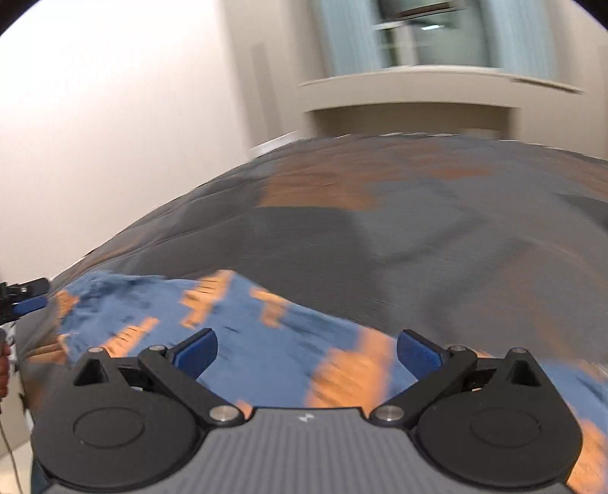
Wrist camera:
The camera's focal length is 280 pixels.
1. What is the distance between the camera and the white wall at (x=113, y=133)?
1.147 m
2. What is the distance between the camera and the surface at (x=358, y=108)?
1.838 m
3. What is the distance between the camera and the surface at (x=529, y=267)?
0.268 m
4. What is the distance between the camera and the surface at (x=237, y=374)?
0.219 m
